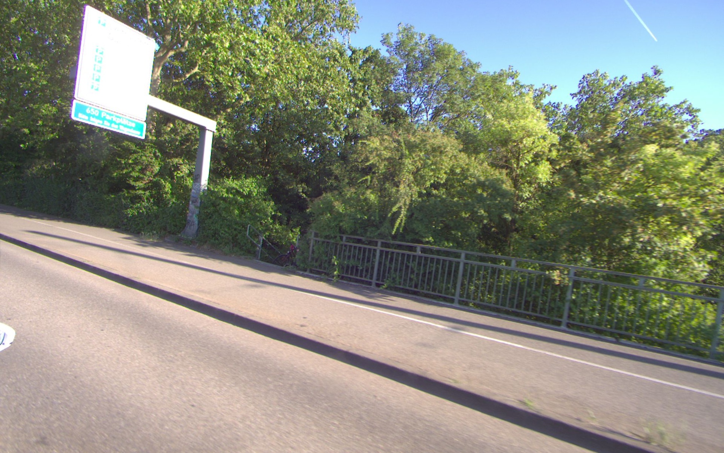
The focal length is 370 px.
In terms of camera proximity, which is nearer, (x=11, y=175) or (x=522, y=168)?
(x=522, y=168)

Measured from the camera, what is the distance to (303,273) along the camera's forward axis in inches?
420

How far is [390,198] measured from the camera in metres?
9.78

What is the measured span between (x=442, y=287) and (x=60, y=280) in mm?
7613

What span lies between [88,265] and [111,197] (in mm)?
10104

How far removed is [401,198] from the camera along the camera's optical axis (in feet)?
29.7

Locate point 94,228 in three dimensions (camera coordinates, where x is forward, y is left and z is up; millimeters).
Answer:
(15462, 11204, 341)

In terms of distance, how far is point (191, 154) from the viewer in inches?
642

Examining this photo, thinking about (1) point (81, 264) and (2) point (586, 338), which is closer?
(2) point (586, 338)

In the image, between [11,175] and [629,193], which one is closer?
[629,193]

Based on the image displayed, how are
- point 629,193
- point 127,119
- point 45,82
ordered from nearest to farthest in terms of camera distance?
point 629,193 < point 127,119 < point 45,82

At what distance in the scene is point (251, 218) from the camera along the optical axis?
1293cm

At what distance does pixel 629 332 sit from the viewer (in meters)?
7.17

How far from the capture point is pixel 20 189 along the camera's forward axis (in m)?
22.3

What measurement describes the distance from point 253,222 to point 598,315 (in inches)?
400

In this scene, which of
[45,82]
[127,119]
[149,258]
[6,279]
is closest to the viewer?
[6,279]

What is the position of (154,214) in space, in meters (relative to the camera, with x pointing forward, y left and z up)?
(14.69, 8.25, 0.86)

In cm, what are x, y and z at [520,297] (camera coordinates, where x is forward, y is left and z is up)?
(810, -341, -127)

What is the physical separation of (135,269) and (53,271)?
1.38m

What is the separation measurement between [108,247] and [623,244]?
12900mm

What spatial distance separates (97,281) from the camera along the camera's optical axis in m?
7.15

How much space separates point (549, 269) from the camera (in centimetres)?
785

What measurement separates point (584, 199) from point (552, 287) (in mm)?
1982
